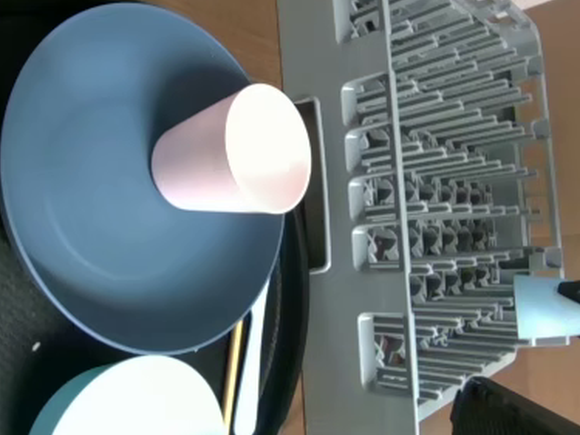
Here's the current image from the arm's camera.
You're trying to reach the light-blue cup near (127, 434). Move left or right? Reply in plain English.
Compared with the jaws, the light-blue cup near (127, 434) is off to the left.
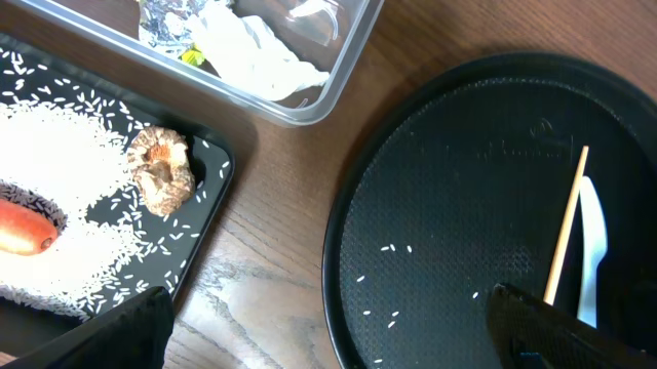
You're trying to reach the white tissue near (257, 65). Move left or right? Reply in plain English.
Compared with the jaws, the white tissue near (257, 65) is off to the left.
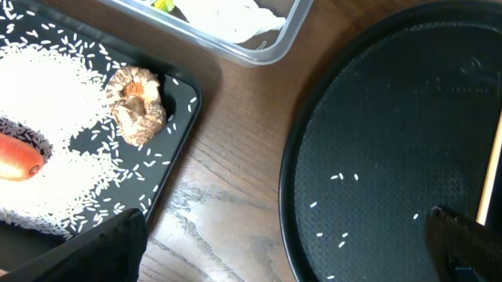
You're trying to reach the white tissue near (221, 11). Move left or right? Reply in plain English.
Compared with the jaws, the white tissue near (221, 11) is off to the left.
